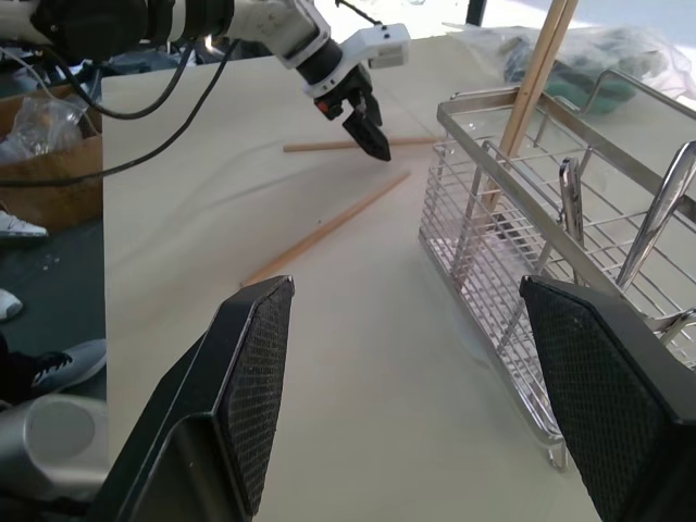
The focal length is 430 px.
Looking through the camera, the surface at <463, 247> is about 0.327 metres away.
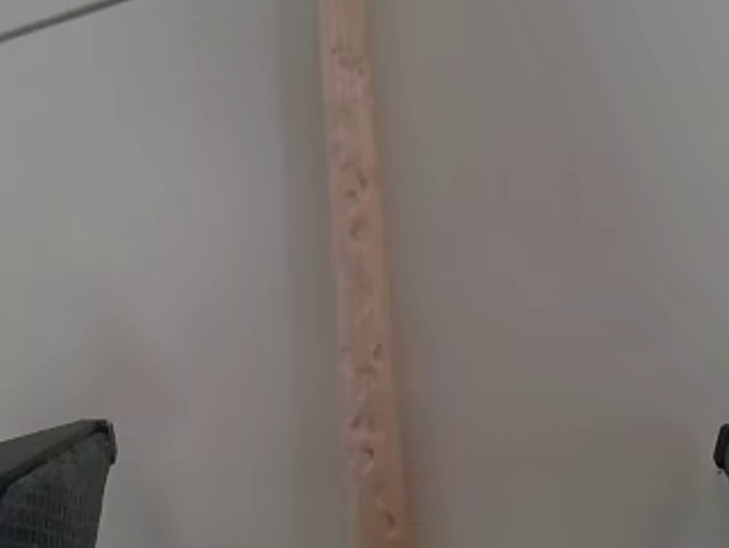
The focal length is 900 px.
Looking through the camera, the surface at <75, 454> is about 0.087 metres away.
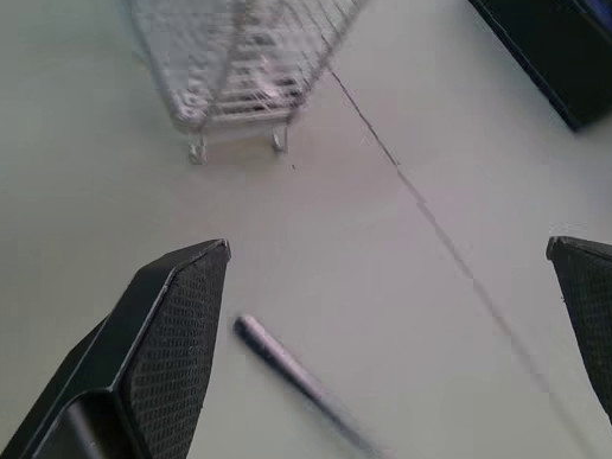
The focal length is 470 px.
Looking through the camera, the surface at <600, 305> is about 0.082 metres away.
